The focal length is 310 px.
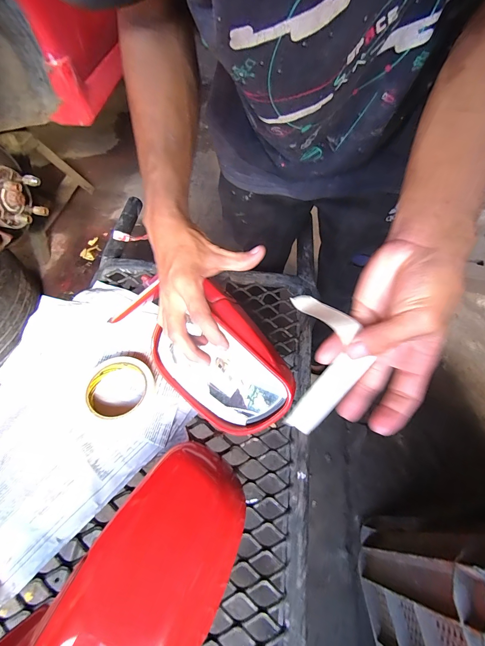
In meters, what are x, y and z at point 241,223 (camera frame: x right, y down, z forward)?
(-0.001, -0.179, 0.555)

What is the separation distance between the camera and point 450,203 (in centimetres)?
20.9

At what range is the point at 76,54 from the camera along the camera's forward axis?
2.900ft

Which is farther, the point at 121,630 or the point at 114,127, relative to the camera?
the point at 114,127

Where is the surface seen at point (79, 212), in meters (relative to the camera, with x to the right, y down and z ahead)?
(-0.779, -0.529, 1.468)

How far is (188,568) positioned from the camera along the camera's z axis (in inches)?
11.00

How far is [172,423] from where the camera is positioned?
417 millimetres

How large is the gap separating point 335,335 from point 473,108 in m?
0.201

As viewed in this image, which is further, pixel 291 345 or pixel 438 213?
pixel 291 345

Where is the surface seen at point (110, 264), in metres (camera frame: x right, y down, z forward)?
(-0.243, -0.107, 0.566)

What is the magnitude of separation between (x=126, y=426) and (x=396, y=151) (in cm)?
50.1

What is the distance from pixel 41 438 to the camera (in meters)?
0.415

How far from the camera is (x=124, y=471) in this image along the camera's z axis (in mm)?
388

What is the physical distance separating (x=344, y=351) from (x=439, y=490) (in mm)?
846

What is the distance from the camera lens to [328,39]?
0.239 metres

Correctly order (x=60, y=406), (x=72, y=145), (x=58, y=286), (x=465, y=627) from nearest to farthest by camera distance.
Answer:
(x=465, y=627) < (x=60, y=406) < (x=58, y=286) < (x=72, y=145)

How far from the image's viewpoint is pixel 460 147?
22.1 cm

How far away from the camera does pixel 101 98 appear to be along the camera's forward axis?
1027 mm

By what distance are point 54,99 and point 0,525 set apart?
1087 mm

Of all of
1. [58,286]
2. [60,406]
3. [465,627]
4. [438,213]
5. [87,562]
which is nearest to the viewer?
[438,213]

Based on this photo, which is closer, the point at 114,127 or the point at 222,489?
the point at 222,489

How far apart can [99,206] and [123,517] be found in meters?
1.507

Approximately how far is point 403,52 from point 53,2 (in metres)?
0.942
